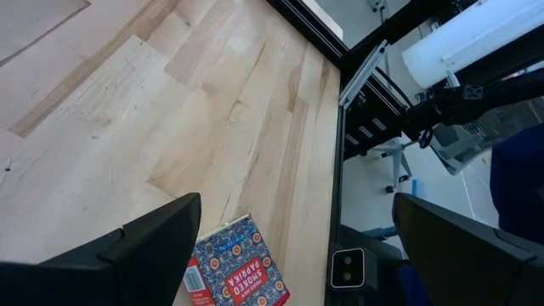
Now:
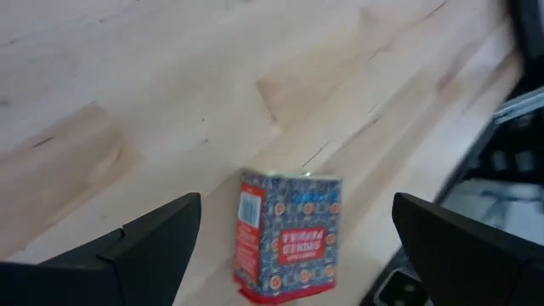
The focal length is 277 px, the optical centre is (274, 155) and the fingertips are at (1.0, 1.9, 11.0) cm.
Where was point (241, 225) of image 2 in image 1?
[193, 295]
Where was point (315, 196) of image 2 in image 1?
[237, 238]
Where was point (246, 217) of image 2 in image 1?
[193, 286]
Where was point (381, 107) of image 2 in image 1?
[256, 145]
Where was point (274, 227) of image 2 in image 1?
[218, 279]
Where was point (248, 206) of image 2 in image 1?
[190, 277]
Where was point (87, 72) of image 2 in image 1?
out of view
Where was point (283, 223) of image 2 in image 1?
[224, 273]
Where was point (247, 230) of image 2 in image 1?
[200, 296]
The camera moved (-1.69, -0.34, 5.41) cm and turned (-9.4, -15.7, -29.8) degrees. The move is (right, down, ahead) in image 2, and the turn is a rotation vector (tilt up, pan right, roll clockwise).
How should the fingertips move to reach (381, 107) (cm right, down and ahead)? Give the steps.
Same point in image 1: (256, 145)
Lens distortion: small
Corrected for the turn = (256, 145) rotated by (9.4, 15.7, 29.8) degrees = (350, 112)
Disparity in x = 350 − 381 = -31 px
Pixels from centre = 350 − 274 = 76 px
Depth = (focal length × move right − pixels from centre × move ahead) / disparity = (277 × (-1.69) − 76 × 5.41) / (-31) = (-468.13 − 411.16) / (-31) = -879.29 / (-31) = 28.4 cm
Right of the camera = (x − centre x) × depth / focal length = (381 − 274) × 28.4 / 277 = 11.0 cm
Down from the camera = (y − centre y) × depth / focal length = (107 − 155) × 28.4 / 277 = -4.9 cm
From the fingertips = (right, down, depth) − fingertips = (11.0, -4.9, 28.4) − (1.0, 1.9, 11.0) = (10.0, -6.8, 17.4) cm
Would closing now pinch that exact spot? no
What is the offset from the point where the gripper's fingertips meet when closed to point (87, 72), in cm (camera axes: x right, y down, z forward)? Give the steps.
Same point in image 1: out of view, so can't triangulate
Depth by eye ≈ 15.3 cm
Right of the camera ≈ -10.5 cm
Down from the camera ≈ -4.7 cm
From the fingertips = (right, down, depth) − fingertips = (-10.5, -4.7, 15.3) − (1.0, 1.9, 11.0) = (-11.5, -6.6, 4.3) cm
Would closing now pinch that exact spot? no
